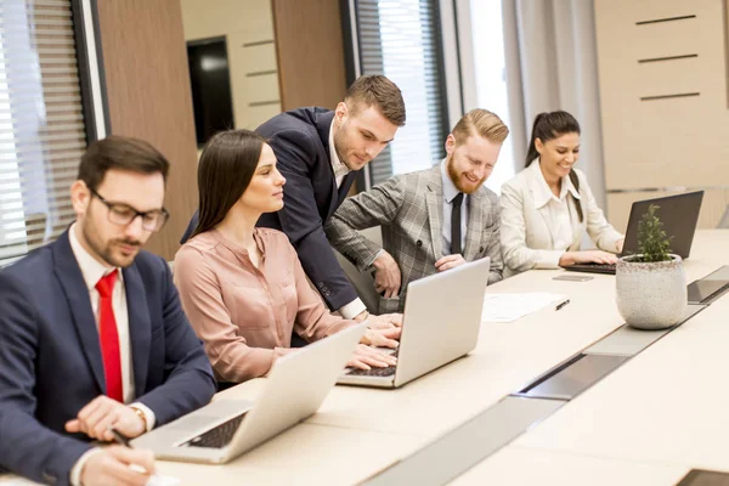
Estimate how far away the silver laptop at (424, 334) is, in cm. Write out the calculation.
Endpoints: (337, 382), (488, 258)
Real size ≈ 44.4 cm
Apparent size = √((488 - 337)² + (382 - 258)²) = 195 px
Focal length ≈ 920 px
Distance from the camera = focal length · real size / apparent size = 920 · 44.4 / 195 = 209.5 cm
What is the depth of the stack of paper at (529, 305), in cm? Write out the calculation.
Endpoints: (483, 304), (568, 302)
Real size ≈ 26.7 cm
Apparent size = √((568 - 483)² + (304 - 302)²) = 85 px
Distance from the camera = focal length · real size / apparent size = 920 · 26.7 / 85 = 289.0 cm
